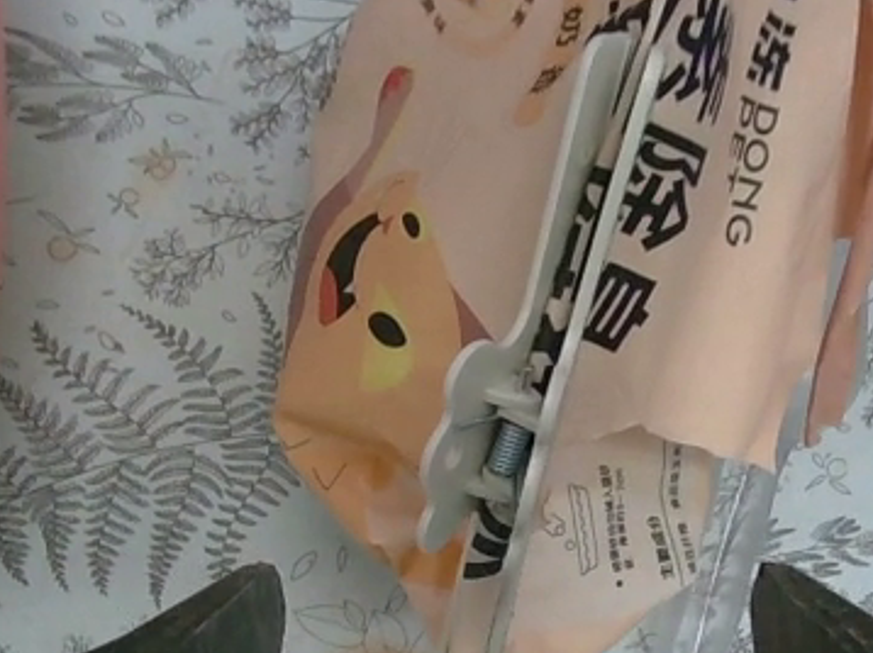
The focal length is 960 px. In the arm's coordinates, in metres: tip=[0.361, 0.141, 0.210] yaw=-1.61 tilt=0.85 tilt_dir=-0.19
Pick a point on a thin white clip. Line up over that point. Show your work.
Thin white clip: pixel (484, 473)
Spot straight below the gripper: (479, 550)
Error right in the picture ≈ 0.000 m
Error up in the picture ≈ 0.016 m
Picture right, in the arm's axes = (cos(yaw), sin(yaw)) = (cos(-1.61), sin(-1.61)) = (-0.039, -0.999)
Picture up, in the arm's axes = (-sin(yaw), cos(yaw)) = (0.999, -0.039)
Move = error right * picture right + error up * picture up = 0.000 * (-0.039, -0.999) + 0.016 * (0.999, -0.039) = (0.016, -0.001) m
Goal = tip + move = (0.361, 0.141) + (0.016, -0.001) = (0.377, 0.140) m
Length of the move = sqrt(0.016^2 + (-0.001)^2) = 0.016 m
Lined up before the move (within 0.02 m)? 0.016 < 0.02, so yes
